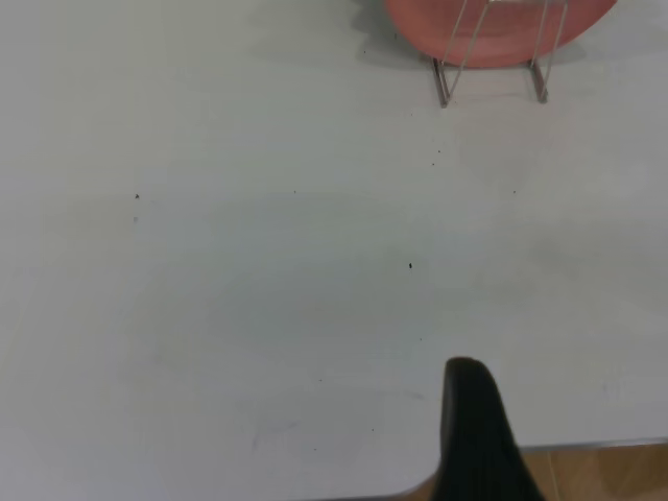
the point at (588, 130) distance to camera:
522 mm
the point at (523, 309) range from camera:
451 mm
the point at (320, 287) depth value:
459 mm
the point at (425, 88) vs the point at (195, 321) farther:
the point at (425, 88)
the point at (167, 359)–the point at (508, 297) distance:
241 mm
